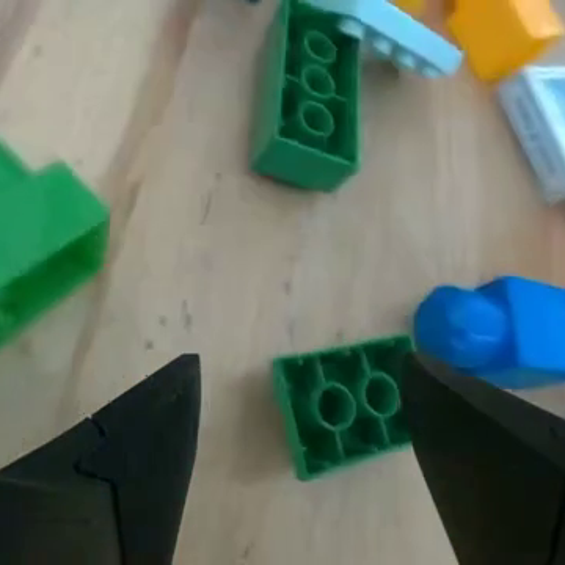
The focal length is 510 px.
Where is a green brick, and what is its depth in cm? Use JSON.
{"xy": [339, 382], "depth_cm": 14.6}
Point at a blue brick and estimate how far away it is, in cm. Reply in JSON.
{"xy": [507, 328], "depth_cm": 16.6}
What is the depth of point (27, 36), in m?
0.159
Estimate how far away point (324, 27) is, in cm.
18.3
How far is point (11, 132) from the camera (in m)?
0.148
